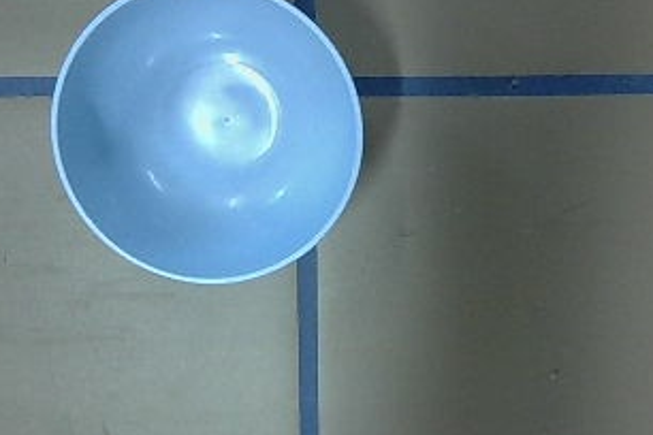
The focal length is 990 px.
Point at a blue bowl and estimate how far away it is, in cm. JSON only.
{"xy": [208, 111], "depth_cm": 48.2}
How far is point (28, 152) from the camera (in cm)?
49.4
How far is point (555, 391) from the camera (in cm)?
51.2
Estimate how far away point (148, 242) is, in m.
0.46
